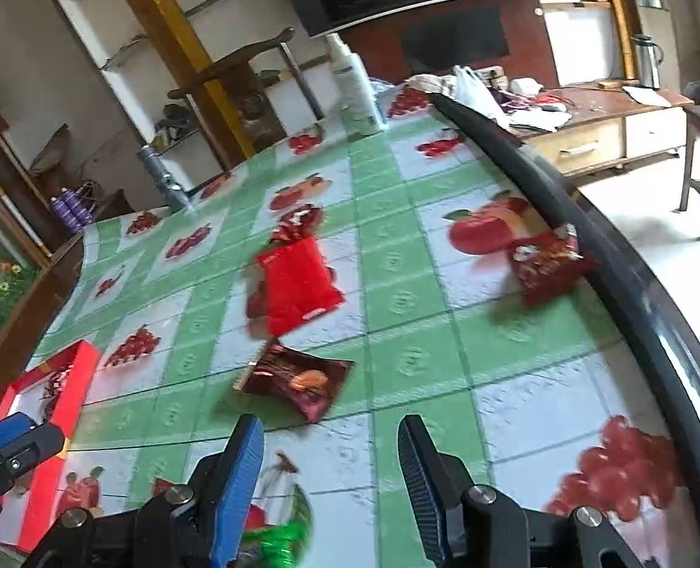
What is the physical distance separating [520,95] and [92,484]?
1921 millimetres

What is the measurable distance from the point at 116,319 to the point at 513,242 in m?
0.479

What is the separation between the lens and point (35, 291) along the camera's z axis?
1106 millimetres

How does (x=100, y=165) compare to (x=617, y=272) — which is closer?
(x=617, y=272)

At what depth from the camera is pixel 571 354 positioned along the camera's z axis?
17.9 centimetres

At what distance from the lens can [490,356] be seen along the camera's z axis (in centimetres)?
20.0

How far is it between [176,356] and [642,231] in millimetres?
1537

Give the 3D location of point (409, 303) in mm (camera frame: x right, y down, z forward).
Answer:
(41, 13, 256)

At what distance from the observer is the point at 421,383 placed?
8.06 inches

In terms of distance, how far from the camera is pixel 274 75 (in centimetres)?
143.5

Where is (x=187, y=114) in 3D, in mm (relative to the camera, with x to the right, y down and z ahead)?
(-705, -778, 1431)

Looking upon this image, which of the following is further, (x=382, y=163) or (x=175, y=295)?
(x=382, y=163)

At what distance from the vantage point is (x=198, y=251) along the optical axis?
0.473 metres

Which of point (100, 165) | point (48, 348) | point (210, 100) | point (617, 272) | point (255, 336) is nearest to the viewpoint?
point (617, 272)

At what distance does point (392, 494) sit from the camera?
0.161m

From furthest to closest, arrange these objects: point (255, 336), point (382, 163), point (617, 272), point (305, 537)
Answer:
point (382, 163) > point (255, 336) > point (617, 272) > point (305, 537)

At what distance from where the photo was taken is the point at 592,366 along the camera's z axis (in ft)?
0.551

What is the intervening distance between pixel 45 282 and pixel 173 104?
3.116 feet

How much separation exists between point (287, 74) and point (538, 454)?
5.483ft

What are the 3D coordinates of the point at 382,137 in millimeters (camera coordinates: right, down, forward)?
(49, -221, 530)

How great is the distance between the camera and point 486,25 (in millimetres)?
1341

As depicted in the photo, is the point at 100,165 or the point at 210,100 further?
the point at 100,165

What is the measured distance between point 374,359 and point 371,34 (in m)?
1.603
